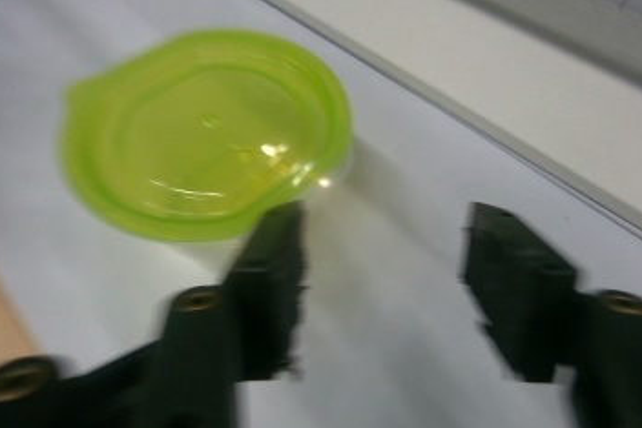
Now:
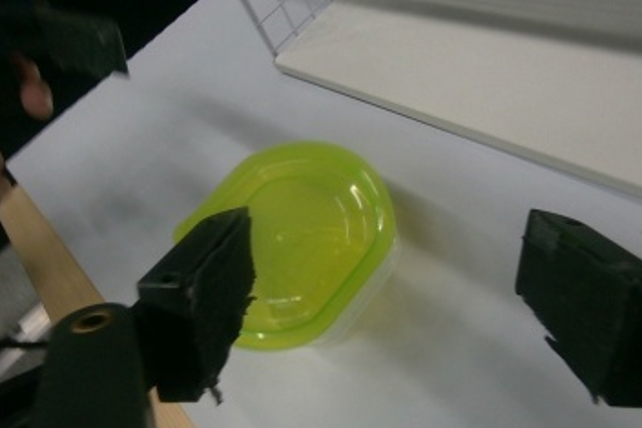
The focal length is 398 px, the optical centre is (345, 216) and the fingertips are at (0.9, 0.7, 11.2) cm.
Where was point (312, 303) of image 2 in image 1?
[226, 205]
